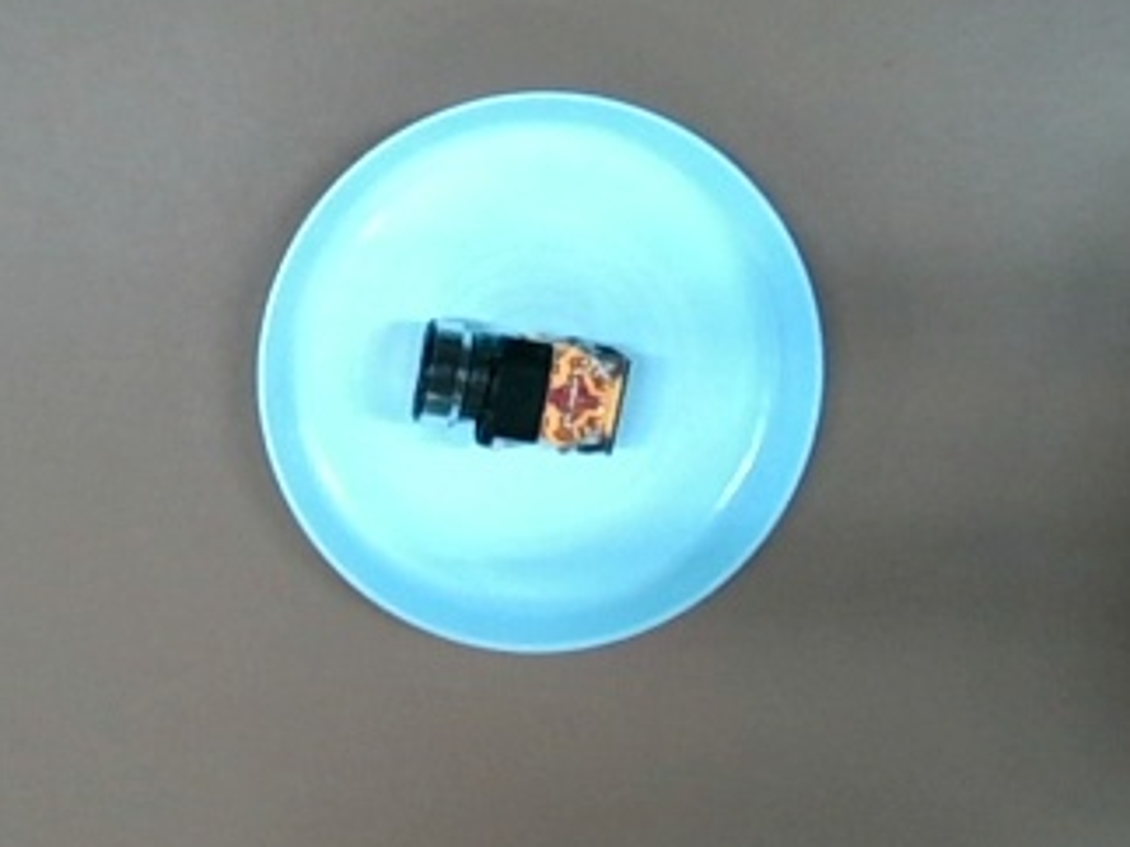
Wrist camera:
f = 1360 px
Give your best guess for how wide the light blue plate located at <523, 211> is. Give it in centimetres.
18.6 centimetres.
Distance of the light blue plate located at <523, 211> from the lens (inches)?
17.7 inches.
